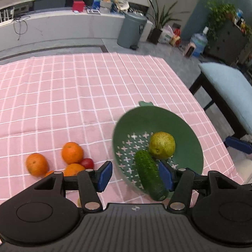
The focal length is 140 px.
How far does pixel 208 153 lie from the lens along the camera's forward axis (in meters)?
0.390

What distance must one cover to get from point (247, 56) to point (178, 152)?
4414 mm

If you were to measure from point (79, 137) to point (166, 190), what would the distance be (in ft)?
0.721

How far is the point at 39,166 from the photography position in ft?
0.735

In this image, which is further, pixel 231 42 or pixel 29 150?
pixel 231 42

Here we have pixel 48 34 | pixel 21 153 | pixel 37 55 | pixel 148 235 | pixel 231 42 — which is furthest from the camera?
pixel 231 42

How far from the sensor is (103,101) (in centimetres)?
39.1

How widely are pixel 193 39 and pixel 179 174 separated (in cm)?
245.2

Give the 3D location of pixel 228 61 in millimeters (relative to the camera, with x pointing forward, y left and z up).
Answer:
(2364, -2224, 1465)

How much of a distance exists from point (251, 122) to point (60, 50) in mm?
1586

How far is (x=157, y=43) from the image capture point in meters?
1.848

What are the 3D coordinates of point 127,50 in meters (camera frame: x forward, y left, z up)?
(1.460, -0.003, 0.840)

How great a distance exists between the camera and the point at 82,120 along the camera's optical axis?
342mm

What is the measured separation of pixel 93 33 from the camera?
4.562ft

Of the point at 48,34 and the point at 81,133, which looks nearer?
the point at 81,133

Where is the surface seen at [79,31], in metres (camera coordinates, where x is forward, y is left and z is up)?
(1.302, 0.539, 1.054)

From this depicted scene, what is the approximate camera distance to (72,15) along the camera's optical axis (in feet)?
3.632

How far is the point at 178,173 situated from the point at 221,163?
0.397 m

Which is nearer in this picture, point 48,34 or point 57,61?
point 57,61

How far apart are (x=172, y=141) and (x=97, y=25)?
63.21 inches

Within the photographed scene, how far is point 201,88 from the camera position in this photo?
144.3 cm

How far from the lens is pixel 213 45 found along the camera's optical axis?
1970 millimetres

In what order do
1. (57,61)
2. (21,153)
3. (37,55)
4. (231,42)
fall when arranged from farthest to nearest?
(231,42) → (37,55) → (57,61) → (21,153)
